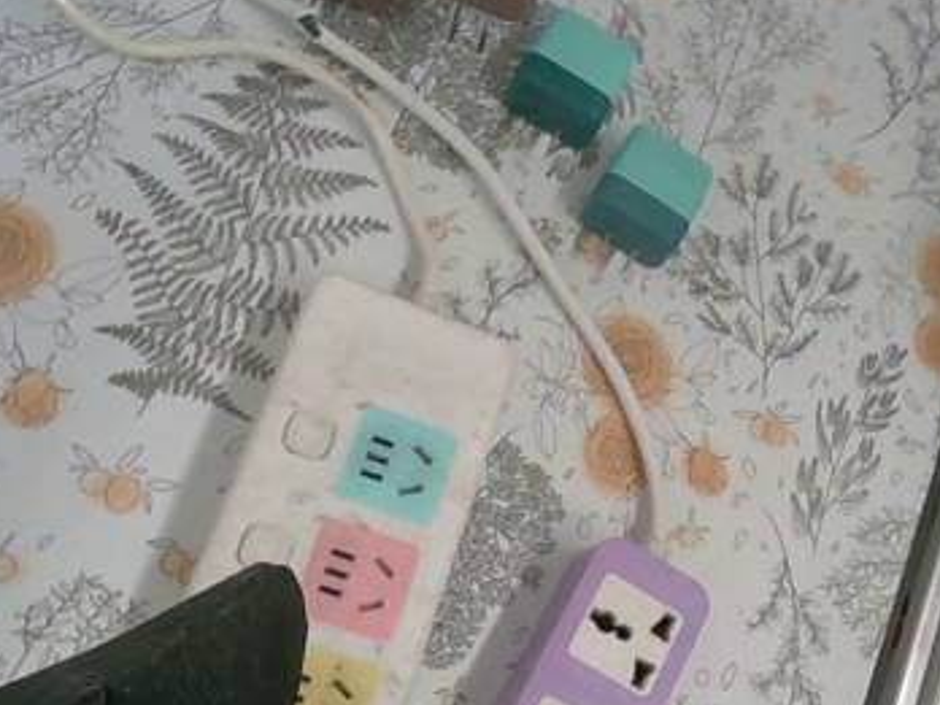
Would shoving the floral cloth seen at (41,244) rightward bring it closer to the middle of the picture? yes
To keep the part of the floral cloth seen at (41,244) in view, which half of the photo should you cover, the right or left? right
